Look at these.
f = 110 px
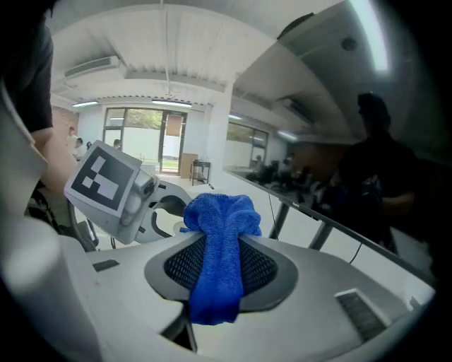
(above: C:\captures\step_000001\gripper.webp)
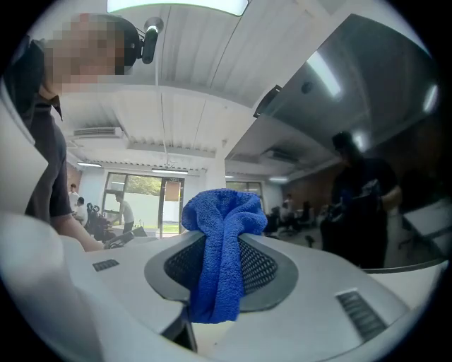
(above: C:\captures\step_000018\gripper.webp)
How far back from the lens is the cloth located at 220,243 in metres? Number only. 0.10
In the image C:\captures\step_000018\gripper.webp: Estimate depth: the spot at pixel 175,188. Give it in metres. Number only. 3.78
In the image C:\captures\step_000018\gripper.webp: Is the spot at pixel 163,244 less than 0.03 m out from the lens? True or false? False.
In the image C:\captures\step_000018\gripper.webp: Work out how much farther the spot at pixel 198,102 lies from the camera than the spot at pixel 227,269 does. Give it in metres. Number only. 1.43
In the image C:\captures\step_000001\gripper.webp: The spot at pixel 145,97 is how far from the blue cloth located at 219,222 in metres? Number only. 4.26
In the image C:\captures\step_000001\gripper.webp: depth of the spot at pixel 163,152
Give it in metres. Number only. 3.47
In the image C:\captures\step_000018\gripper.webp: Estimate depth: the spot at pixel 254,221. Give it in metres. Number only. 0.10
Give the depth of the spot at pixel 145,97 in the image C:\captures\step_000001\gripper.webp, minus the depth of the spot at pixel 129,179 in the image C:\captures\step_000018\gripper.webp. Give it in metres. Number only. -0.78
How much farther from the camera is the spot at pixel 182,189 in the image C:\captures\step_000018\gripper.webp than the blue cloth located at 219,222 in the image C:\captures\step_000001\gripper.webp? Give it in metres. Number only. 3.75
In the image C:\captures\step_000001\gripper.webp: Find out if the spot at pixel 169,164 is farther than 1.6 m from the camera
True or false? True.
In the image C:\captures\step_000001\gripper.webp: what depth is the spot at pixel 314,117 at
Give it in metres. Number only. 0.21
